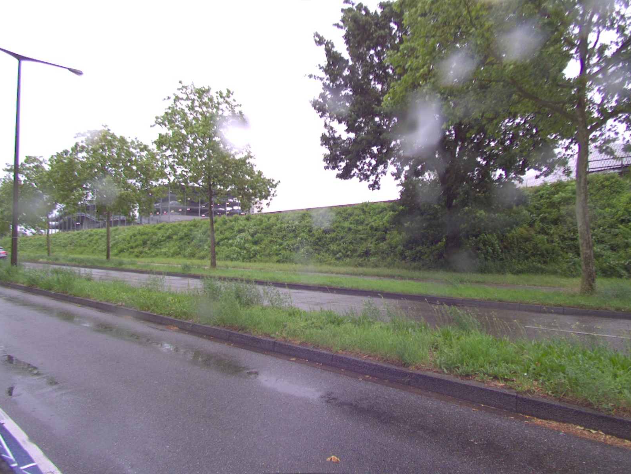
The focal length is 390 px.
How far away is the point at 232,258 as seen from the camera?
38400 mm

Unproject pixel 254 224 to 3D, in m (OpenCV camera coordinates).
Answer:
(-6.82, -1.38, 44.17)

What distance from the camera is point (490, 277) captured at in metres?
19.2

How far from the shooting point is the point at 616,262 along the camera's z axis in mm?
19139

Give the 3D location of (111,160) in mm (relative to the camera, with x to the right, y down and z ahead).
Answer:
(-16275, -5917, 31077)

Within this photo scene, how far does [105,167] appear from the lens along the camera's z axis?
31357 mm

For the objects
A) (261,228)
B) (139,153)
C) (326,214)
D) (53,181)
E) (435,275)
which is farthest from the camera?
(261,228)

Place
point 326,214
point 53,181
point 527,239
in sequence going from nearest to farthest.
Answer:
point 527,239
point 53,181
point 326,214

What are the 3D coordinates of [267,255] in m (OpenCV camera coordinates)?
(-4.44, 1.71, 36.76)

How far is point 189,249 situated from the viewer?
46.9 m

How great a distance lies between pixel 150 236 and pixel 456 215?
48.1 m

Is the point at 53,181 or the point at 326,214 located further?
the point at 326,214

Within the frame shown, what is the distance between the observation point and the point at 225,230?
47.6 m

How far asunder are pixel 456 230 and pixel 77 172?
27308 mm

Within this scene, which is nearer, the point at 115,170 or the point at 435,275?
the point at 435,275

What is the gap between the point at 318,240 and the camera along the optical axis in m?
35.4

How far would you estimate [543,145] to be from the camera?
66.8 ft

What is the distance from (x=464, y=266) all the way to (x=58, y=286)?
67.7ft

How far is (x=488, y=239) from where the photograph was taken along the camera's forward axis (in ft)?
83.3

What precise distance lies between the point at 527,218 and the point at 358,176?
33.8ft

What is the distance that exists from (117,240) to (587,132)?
65851 millimetres

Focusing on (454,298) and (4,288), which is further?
(4,288)

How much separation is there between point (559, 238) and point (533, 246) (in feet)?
4.69
